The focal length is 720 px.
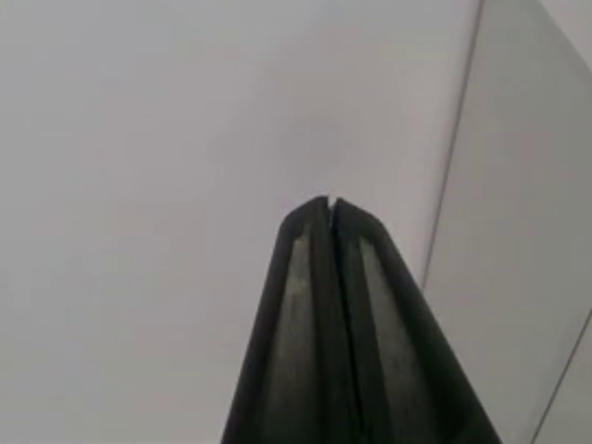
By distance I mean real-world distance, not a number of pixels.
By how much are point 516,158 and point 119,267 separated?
1.082 ft

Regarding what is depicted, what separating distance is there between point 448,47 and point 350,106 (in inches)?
2.97

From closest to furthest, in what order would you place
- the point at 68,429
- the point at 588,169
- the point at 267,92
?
the point at 588,169 < the point at 267,92 < the point at 68,429

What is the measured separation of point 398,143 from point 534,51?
0.165m

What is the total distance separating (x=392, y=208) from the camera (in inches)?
22.03

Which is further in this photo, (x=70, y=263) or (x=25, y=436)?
(x=25, y=436)

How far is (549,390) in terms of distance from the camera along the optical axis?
354 millimetres

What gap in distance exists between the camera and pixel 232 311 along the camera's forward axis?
621mm

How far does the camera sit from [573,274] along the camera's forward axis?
32.7cm

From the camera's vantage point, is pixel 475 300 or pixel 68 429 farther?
pixel 68 429

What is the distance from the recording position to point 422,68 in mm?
489

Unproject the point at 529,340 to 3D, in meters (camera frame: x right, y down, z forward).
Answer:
(0.124, 0.063, 0.380)

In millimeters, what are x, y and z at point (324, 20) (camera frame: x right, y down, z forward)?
(18, -129, 465)

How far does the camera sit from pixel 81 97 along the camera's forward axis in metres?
0.482

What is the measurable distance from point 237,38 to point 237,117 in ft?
0.189

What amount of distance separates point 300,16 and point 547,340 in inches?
9.80

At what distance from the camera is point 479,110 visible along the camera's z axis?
1.503 feet

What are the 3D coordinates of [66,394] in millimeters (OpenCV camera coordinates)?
(-224, 168, 680)

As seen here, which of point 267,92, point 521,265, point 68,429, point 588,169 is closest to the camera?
point 588,169

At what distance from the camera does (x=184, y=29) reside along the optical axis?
46.0 centimetres

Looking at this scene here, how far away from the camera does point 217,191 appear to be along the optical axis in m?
0.539

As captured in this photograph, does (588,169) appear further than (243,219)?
No

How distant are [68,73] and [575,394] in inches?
14.23
